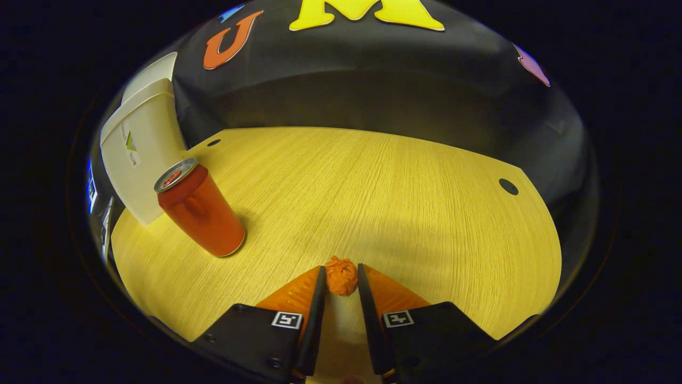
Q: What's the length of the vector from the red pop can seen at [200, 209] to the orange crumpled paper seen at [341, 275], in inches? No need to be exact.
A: 6 in
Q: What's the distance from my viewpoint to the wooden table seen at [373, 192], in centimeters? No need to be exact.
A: 24 cm
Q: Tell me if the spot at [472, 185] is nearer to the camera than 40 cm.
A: yes
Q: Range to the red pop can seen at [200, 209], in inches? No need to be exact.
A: 5 in
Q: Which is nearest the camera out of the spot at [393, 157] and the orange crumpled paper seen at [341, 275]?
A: the orange crumpled paper seen at [341, 275]
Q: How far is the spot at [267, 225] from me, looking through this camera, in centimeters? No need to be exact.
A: 20 cm
